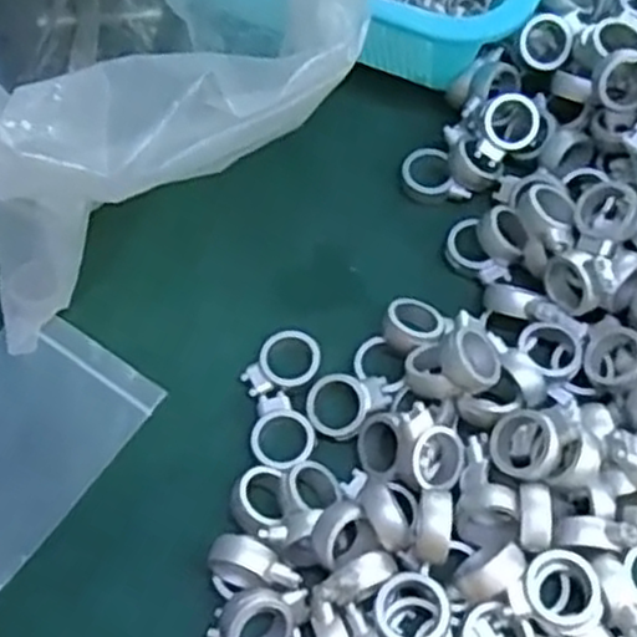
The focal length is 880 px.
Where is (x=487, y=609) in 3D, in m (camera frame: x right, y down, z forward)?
(0.061, 0.105, 0.321)

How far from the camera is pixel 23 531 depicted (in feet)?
1.15

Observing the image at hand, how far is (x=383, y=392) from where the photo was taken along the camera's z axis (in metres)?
0.36

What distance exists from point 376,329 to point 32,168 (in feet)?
0.55

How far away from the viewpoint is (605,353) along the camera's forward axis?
1.198ft

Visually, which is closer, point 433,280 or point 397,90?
point 433,280

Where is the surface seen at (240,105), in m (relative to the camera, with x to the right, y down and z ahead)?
(-0.027, -0.074, 0.305)

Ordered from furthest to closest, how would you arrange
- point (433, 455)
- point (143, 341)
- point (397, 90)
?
point (397, 90) → point (143, 341) → point (433, 455)

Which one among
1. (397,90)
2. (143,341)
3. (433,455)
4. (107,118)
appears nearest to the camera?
(107,118)

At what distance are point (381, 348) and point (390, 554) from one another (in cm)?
9.2

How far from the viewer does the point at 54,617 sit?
0.34 meters

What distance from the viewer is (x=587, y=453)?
0.33 metres

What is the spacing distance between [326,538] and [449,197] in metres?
0.17

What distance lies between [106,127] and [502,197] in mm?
198

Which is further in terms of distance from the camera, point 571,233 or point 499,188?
point 499,188

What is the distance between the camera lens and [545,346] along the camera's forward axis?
1.235 feet

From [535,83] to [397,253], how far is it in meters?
0.11

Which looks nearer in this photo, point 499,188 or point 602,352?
point 602,352

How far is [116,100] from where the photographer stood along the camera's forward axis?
0.932 ft

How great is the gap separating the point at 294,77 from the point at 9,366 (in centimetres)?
18.1

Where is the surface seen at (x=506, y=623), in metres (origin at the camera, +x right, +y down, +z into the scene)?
(0.069, 0.112, 0.327)

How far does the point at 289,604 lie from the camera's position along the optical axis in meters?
0.32

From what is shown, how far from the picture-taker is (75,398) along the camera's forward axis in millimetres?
376
